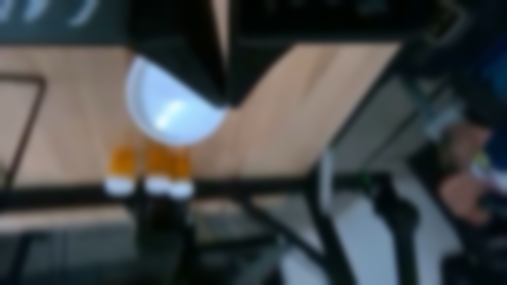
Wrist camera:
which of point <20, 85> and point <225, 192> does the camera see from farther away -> point <225, 192>
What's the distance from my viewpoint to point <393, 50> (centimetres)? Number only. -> 40.4
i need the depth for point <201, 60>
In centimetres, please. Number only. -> 6.8
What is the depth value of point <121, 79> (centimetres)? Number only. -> 34.8
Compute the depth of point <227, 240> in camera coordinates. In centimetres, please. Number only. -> 87.2
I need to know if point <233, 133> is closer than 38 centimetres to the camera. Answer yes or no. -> No.
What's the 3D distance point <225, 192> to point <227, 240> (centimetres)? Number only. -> 36.4
